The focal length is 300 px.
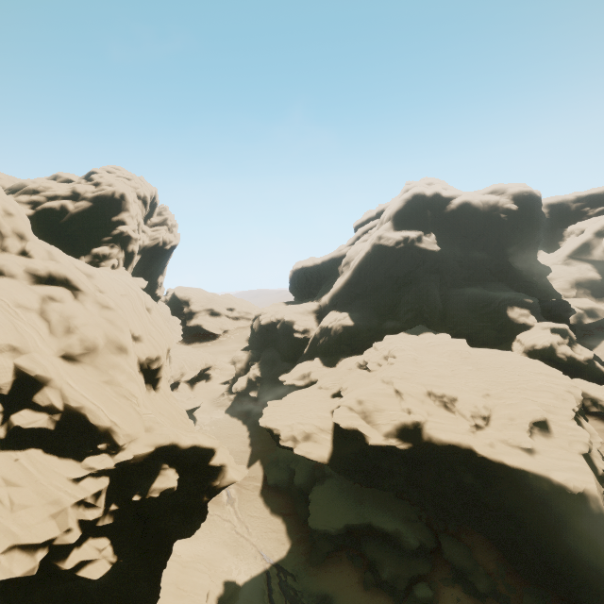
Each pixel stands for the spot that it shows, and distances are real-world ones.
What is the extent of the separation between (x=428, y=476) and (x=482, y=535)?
6119 mm

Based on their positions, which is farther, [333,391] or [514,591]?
[333,391]

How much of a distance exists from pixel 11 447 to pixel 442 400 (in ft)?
121

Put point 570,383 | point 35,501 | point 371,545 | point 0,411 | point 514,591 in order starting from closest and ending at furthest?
point 35,501, point 0,411, point 514,591, point 371,545, point 570,383

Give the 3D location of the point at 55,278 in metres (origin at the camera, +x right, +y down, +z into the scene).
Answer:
(-21.87, -2.05, 26.77)

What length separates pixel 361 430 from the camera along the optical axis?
3136cm

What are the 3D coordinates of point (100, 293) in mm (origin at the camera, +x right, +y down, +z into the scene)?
(-18660, -830, 27969)

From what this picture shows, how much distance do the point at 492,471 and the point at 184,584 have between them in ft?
108

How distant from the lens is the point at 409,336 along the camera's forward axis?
48.7 meters

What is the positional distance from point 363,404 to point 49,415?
91.0 ft

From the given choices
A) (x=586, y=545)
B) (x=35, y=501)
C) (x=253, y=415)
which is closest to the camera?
(x=35, y=501)

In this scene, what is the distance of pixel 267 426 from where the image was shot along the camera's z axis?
3578 cm

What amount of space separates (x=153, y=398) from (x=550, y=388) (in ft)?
142

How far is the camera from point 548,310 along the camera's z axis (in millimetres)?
57531

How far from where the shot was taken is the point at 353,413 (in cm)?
3328

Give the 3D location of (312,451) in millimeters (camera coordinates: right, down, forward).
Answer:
(1158, 15958, 32219)

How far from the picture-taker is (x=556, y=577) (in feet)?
78.4

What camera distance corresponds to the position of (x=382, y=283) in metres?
63.7

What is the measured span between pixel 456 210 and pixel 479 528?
62.1 meters

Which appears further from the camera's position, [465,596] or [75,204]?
[75,204]

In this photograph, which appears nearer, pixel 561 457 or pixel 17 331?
pixel 17 331

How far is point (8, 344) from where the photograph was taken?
2073 cm

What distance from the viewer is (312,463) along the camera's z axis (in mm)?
48000
